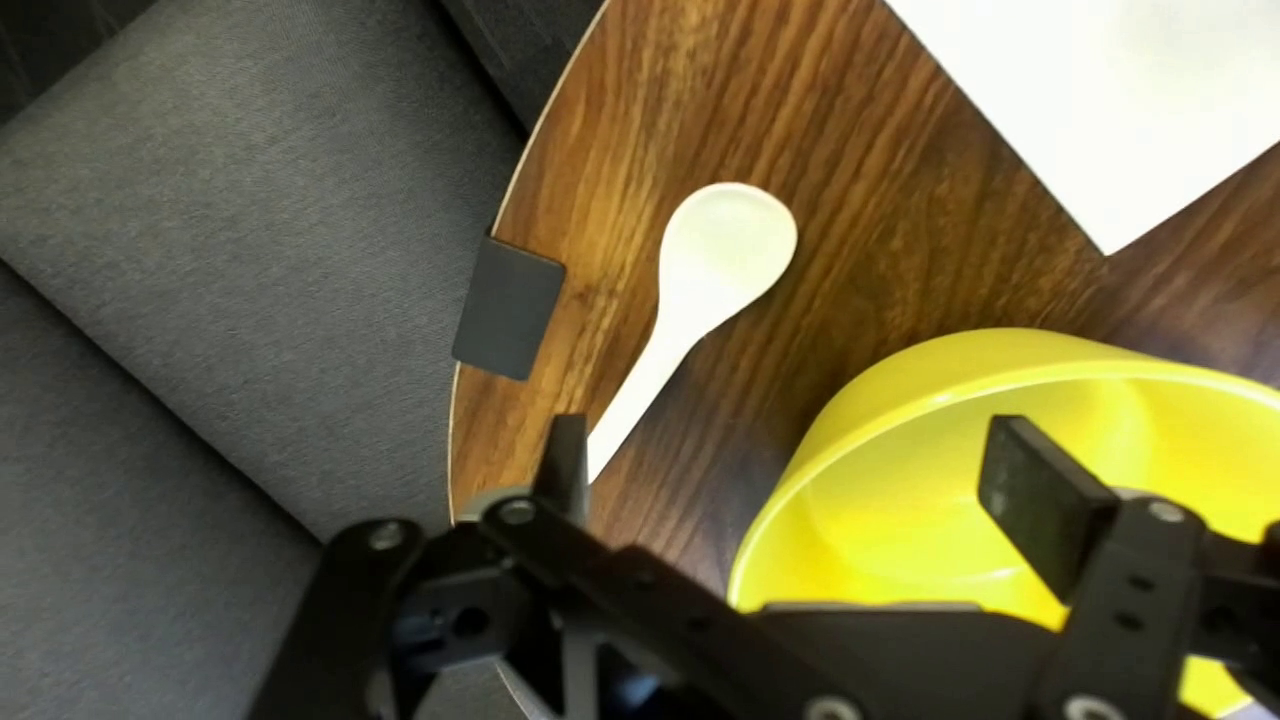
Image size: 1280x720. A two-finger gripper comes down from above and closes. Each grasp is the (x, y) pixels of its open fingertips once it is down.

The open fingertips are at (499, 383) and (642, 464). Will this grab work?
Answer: No

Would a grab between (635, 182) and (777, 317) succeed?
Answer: Yes

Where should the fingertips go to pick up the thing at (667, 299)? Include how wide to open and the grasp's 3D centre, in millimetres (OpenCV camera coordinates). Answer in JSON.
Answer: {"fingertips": [[617, 300], [714, 361]], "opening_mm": 39, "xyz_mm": [7, -10, 242]}

